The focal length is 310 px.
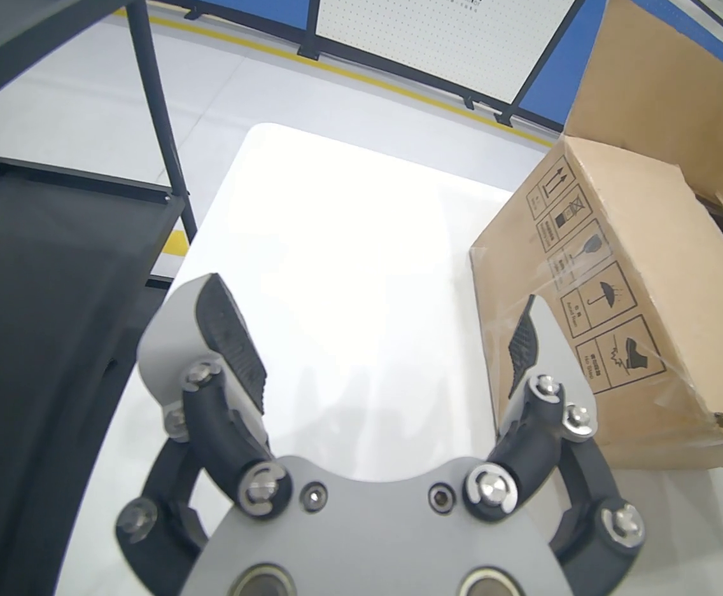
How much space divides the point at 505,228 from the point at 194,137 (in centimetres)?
142.7

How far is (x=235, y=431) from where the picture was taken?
0.070 m

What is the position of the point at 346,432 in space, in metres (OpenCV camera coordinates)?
(-0.011, 0.102, 0.235)

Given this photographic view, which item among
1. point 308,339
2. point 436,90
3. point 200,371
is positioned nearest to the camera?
point 200,371

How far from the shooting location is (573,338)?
0.655 feet

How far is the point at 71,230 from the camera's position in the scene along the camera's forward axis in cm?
51.5

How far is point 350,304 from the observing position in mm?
292

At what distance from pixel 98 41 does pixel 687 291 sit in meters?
2.390

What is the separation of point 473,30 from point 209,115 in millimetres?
1692

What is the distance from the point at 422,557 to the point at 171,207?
0.675 meters

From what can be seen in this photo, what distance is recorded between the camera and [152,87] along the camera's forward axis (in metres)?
0.422

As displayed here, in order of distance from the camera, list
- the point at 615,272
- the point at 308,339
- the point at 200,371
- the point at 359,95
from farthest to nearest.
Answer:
the point at 359,95, the point at 308,339, the point at 615,272, the point at 200,371

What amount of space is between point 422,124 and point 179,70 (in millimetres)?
1359

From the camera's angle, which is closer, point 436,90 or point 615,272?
point 615,272

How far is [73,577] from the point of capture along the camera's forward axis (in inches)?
6.28

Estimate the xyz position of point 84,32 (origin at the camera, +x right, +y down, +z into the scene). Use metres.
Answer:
(-1.462, -1.380, 1.441)

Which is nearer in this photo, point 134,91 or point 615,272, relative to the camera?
point 615,272

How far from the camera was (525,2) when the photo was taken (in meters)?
1.572

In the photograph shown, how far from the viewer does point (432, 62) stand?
1.932 metres

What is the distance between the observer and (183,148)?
1.219 meters

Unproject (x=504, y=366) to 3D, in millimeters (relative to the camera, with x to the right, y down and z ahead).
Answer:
(128, 62, 268)

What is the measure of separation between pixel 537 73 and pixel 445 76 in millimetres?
635

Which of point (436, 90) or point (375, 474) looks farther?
point (436, 90)
